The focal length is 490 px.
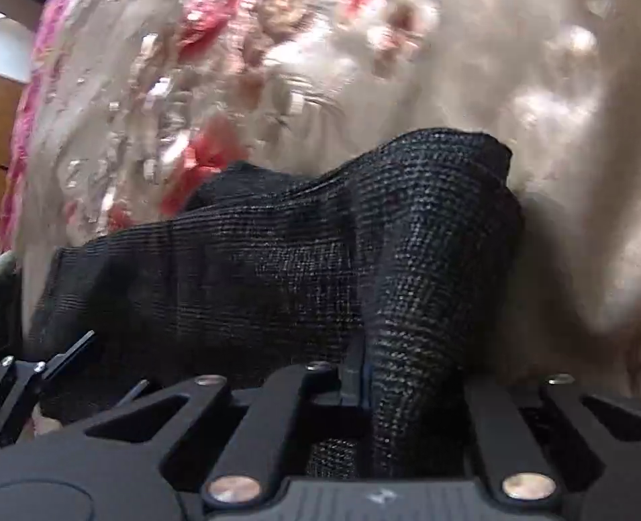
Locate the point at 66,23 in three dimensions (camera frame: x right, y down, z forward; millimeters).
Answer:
(-584, -505, 922)

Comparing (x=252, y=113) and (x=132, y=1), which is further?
(x=132, y=1)

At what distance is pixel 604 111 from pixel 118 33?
0.604 meters

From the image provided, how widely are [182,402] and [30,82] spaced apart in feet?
4.572

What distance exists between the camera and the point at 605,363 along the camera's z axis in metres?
0.127

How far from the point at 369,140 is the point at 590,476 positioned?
18.1cm

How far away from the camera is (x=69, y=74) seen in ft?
2.302

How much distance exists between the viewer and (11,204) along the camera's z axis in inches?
38.84

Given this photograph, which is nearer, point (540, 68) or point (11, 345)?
point (540, 68)

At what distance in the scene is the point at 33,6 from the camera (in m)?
2.164

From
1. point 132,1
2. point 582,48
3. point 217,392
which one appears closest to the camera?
point 217,392

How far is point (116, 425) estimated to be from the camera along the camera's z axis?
2.92 inches

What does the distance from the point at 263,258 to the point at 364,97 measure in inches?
3.74

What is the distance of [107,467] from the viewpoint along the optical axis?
0.061 metres

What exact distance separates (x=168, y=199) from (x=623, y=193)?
0.295 meters

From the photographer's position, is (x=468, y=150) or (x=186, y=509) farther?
(x=468, y=150)

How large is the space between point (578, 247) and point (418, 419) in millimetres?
81

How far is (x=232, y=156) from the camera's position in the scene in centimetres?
29.5

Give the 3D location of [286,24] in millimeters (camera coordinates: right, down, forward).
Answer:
(-24, -144, 283)

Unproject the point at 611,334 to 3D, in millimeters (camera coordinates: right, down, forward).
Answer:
(83, 23, 127)

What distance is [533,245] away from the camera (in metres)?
0.149

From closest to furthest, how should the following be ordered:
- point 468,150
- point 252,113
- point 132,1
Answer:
point 468,150 < point 252,113 < point 132,1

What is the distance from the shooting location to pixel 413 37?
0.207 m
